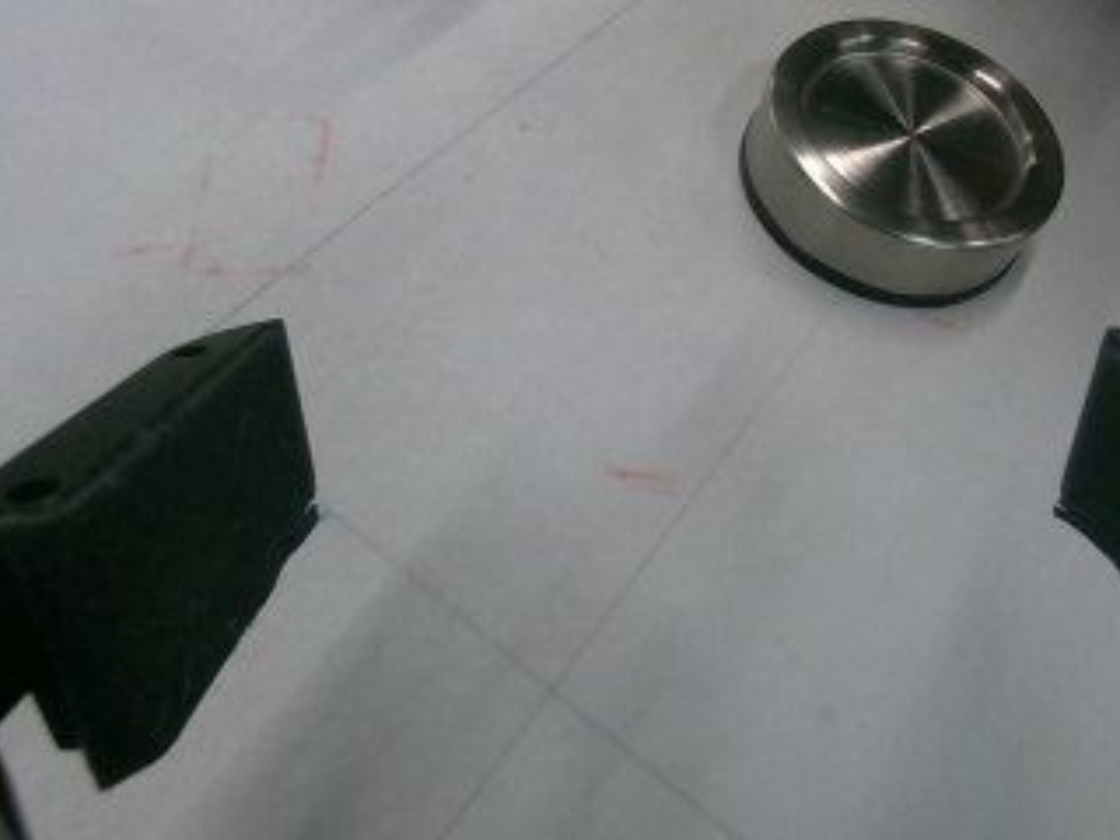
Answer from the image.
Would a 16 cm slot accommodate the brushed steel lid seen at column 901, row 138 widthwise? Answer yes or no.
yes
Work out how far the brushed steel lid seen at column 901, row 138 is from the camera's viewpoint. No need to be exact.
approximately 0.17 m
